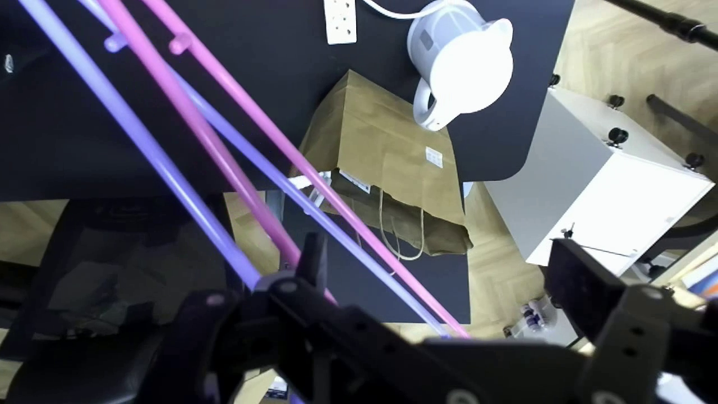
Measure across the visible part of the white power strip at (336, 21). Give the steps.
Physical size ~ 5.0 cm
Endpoints: (326, 22), (355, 21)
Size in pixels = sqrt((355 - 326)**2 + (22 - 21)**2) = 29 px
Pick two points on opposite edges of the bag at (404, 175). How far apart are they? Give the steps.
Physical size ~ 35.9 cm
Endpoints: (327, 96), (472, 244)
Size in pixels = sqrt((472 - 327)**2 + (244 - 96)**2) = 207 px
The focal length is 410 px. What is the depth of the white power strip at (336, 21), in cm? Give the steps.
Depth = focal length * physical size / size in pixels = 410 * 5.0 / 29 = 70.7 cm
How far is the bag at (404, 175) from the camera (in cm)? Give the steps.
Depth = focal length * physical size / size in pixels = 410 * 35.9 / 207 = 71.1 cm
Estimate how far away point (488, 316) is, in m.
2.578
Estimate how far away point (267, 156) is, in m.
0.879
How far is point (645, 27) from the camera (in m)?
1.530
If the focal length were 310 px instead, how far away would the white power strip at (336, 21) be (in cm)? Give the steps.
Depth = focal length * physical size / size in pixels = 310 * 5.0 / 29 = 53.4 cm
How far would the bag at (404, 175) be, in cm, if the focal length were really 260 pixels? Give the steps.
Depth = focal length * physical size / size in pixels = 260 * 35.9 / 207 = 45.1 cm
